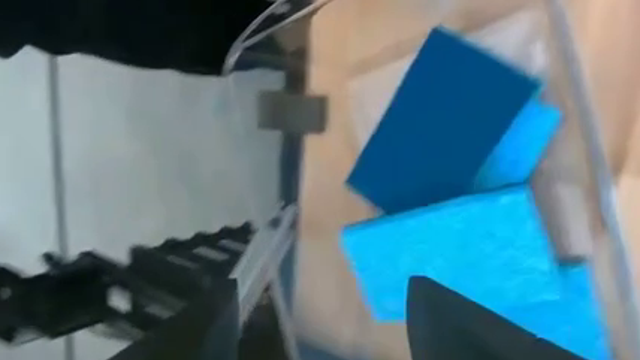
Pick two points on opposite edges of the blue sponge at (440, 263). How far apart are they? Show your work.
Real size ≈ 10.7 cm
Edge pixels: (357, 282), (548, 239)
Apparent size = √((548 - 357)² + (282 - 239)²) = 196 px
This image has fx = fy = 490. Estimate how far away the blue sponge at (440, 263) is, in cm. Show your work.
Depth = focal length × real size / apparent size = 490 × 10.7 / 196 = 26.8 cm
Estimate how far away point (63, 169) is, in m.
2.075
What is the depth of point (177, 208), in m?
1.696
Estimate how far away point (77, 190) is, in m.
2.040
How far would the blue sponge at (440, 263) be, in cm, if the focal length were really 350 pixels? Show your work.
Depth = focal length × real size / apparent size = 350 × 10.7 / 196 = 19.1 cm
